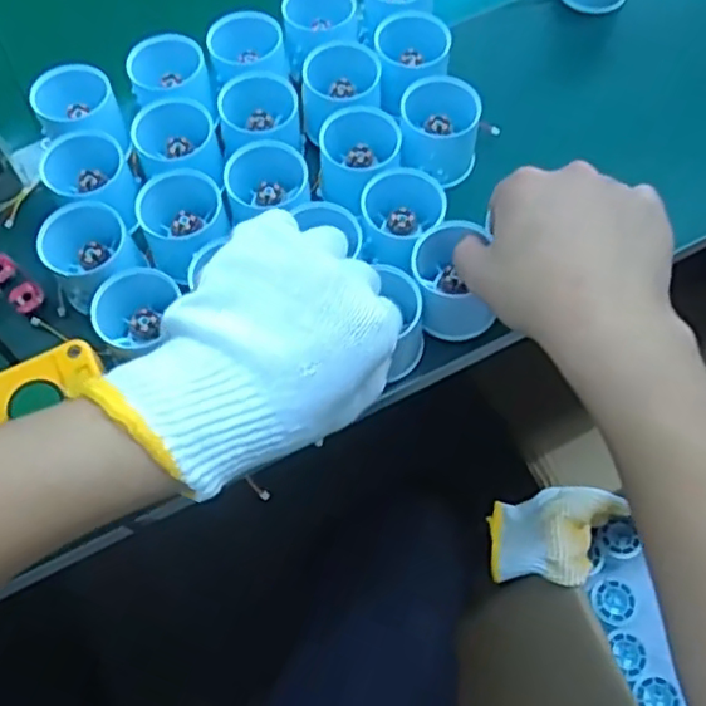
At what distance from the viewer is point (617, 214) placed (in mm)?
352

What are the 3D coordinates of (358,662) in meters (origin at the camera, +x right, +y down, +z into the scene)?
(0.004, 0.230, 0.551)

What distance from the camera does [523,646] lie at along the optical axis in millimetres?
712

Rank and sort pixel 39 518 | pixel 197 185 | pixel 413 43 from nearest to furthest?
pixel 39 518, pixel 197 185, pixel 413 43

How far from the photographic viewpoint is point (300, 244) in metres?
0.35

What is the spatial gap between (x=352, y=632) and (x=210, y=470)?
313 mm

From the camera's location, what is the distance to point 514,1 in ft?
2.05

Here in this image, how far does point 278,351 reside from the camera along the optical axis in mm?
324

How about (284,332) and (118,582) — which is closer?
(284,332)

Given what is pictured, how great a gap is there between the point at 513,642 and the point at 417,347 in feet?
1.32

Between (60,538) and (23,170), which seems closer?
(60,538)

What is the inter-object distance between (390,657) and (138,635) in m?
0.31

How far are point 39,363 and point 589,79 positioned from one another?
0.49 meters

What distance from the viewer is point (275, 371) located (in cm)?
32.1

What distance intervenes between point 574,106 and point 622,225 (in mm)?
334

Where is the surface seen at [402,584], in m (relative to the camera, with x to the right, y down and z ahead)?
(0.039, 0.185, 0.592)

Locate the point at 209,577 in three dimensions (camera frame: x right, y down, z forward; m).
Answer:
(-0.153, 0.238, 0.790)

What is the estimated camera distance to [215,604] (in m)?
0.80

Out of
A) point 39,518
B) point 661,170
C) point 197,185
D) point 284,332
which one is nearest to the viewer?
point 39,518

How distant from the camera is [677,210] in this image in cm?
61.4

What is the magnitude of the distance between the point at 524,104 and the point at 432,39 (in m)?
0.16

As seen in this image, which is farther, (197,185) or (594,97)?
(594,97)

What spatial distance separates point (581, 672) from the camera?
2.206ft
